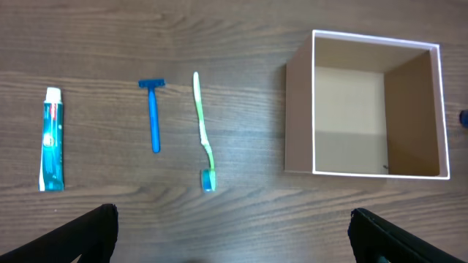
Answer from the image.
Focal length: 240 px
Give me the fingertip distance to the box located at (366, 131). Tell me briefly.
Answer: I estimate 39.1 centimeters.
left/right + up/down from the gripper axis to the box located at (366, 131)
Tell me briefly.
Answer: Go 22.9 centimeters to the right and 10.8 centimeters down.
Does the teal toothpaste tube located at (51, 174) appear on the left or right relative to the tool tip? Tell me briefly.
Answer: Hmm, left.
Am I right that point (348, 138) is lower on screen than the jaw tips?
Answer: No.
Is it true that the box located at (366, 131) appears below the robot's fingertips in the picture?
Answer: No.
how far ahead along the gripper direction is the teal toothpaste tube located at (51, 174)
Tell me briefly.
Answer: The teal toothpaste tube located at (51, 174) is 20.0 centimeters ahead.
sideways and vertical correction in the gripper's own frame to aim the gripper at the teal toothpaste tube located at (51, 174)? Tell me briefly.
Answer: Shift 25.8 centimeters to the left and 12.7 centimeters down.
